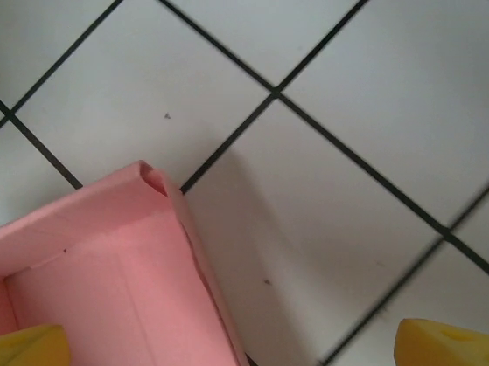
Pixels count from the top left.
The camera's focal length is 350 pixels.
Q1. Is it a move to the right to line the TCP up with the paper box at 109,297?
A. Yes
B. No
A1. B.

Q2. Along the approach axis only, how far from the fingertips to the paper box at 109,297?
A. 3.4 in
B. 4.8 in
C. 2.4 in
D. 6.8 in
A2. C.

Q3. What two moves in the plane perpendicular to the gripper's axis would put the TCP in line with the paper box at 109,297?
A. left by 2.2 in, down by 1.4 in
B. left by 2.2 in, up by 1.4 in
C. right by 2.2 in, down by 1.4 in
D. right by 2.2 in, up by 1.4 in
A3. A.

